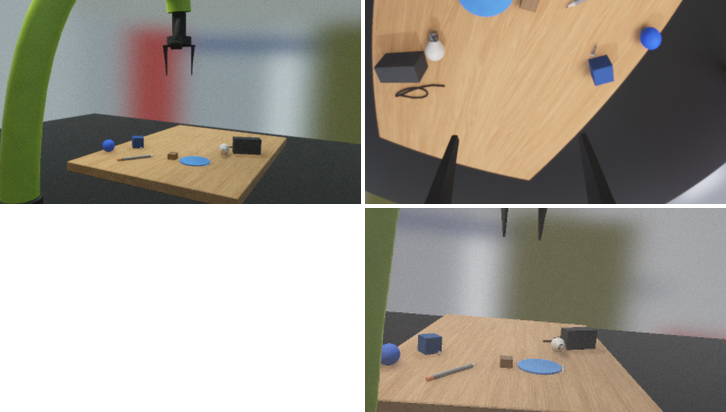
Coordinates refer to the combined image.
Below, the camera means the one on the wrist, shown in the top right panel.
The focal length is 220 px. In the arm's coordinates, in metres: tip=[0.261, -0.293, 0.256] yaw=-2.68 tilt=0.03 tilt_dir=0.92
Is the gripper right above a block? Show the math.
Block: at (529, 1)
Where the gripper would land: (521, 2)
Gap right in the picture ≈ 0.013 m
Gap up in the picture ≈ 0.001 m
Picture right, in the arm's axes = (cos(yaw), sin(yaw)) = (cos(-2.68), sin(-2.68)) = (-0.895, -0.445)
Picture up, in the arm's axes = (-sin(yaw), cos(yaw)) = (0.445, -0.895)
Move = gap right · picture right + gap up · picture up = 0.013 · (-0.895, -0.445) + 0.001 · (0.445, -0.895) = (-0.011, -0.007) m
New position = tip + move = (0.261, -0.293) + (-0.011, -0.007) = (0.250, -0.300) m
Distance to move = √((-0.011)² + (-0.007)²) = 0.013 m
Lined up (within 0.02 m)? 0.013 < 0.02, so yes
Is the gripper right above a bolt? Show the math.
Bolt: at (593, 53)
Where the gripper would land: (521, 2)
Gap right in the picture ≈ 0.137 m
Gap up in the picture ≈ -0.102 m
Picture right, in the arm's axes = (cos(yaw), sin(yaw)) = (cos(-2.68), sin(-2.68)) = (-0.895, -0.445)
Picture up, in the arm's axes = (-sin(yaw), cos(yaw)) = (0.445, -0.895)
Move = gap right · picture right + gap up · picture up = 0.137 · (-0.895, -0.445) + (-0.102) · (0.445, -0.895) = (-0.168, 0.030) m
New position = tip + move = (0.261, -0.293) + (-0.168, 0.030) = (0.093, -0.263) m
Distance to move = √((-0.168)² + 0.030²) = 0.171 m
Lined up (within 0.02 m)? 0.171 ≥ 0.02, so no
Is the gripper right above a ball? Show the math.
Ball: at (650, 38)
Where the gripper would land: (521, 2)
Gap right in the picture ≈ 0.232 m
Gap up in the picture ≈ -0.047 m
Picture right, in the arm's axes = (cos(yaw), sin(yaw)) = (cos(-2.68), sin(-2.68)) = (-0.895, -0.445)
Picture up, in the arm's axes = (-sin(yaw), cos(yaw)) = (0.445, -0.895)
Move = gap right · picture right + gap up · picture up = 0.232 · (-0.895, -0.445) + (-0.047) · (0.445, -0.895) = (-0.229, -0.061) m
New position = tip + move = (0.261, -0.293) + (-0.229, -0.061) = (0.032, -0.354) m
Distance to move = √((-0.229)² + (-0.061)²) = 0.237 m
Lined up (within 0.02 m)? 0.237 ≥ 0.02, so no
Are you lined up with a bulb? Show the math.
Bulb: at (434, 47)
Where the gripper would land: (521, 2)
Gap right in the picture ≈ -0.156 m
Gap up in the picture ≈ -0.073 m
Picture right, in the arm's axes = (cos(yaw), sin(yaw)) = (cos(-2.68), sin(-2.68)) = (-0.895, -0.445)
Picture up, in the arm's axes = (-sin(yaw), cos(yaw)) = (0.445, -0.895)
Move = gap right · picture right + gap up · picture up = -0.156 · (-0.895, -0.445) + (-0.073) · (0.445, -0.895) = (0.107, 0.135) m
New position = tip + move = (0.261, -0.293) + (0.107, 0.135) = (0.368, -0.158) m
Distance to move = √(0.107² + 0.135²) = 0.172 m
Lined up (within 0.02 m)? 0.172 ≥ 0.02, so no
